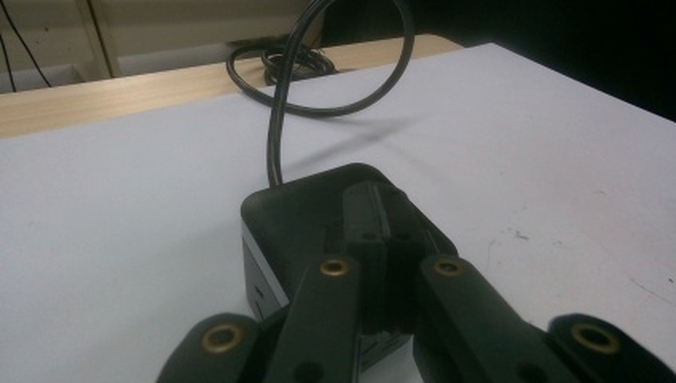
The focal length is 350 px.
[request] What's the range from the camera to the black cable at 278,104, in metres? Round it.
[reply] about 0.18 m
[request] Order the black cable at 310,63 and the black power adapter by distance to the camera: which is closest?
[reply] the black power adapter
